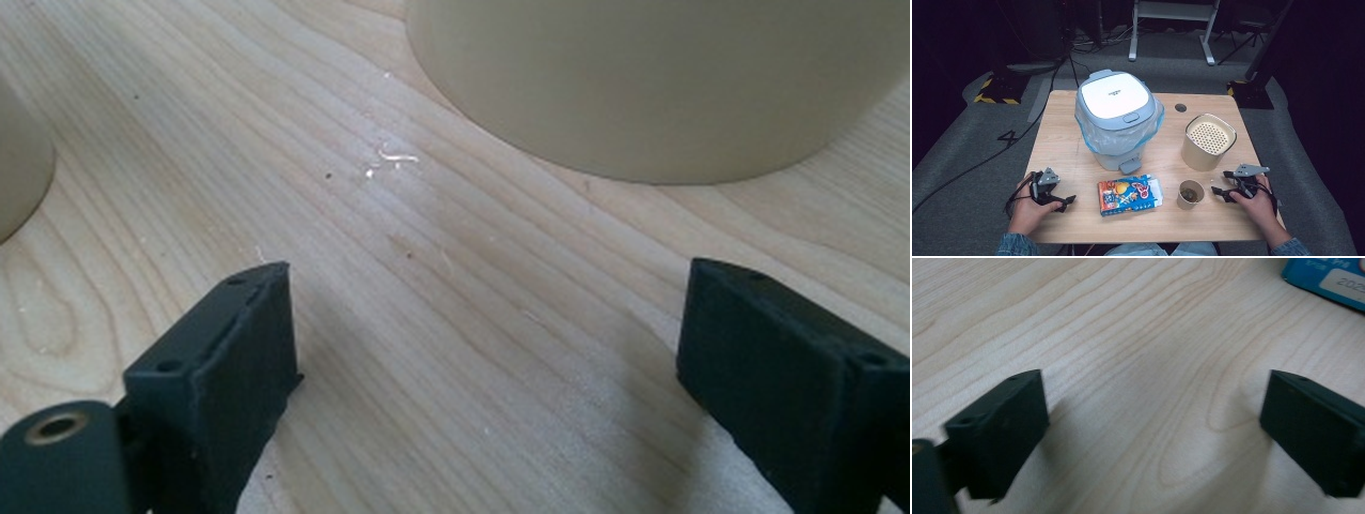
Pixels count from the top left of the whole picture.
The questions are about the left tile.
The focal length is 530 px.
[request] distance from camera to the canister at (677, 61)? Give it in centimetres.
[reply] 9.6cm
[request] From where the camera sits, does the point at (251, 370) lie nearer than the point at (708, 129)?
[reply] yes
[request] depth of the point at (22, 15)
Give it in centimetres.
[reply] 15.3cm
[request] distance from camera to the point at (476, 286)? Give it in centimetres.
[reply] 11.3cm
[request] I want to know how far the canister at (677, 61) is from the point at (276, 493). Give it in centimetres.
[reply] 10.6cm
[request] camera distance: the point at (592, 283) less than the point at (276, 493)?
[reply] no
[request] Calculate the distance from the point at (254, 396) to the point at (592, 283). Give it in centimetres.
[reply] 7.2cm
[request] Measure the point at (251, 370) to the point at (708, 129), straight line. Give it in centimetres.
[reply] 9.9cm
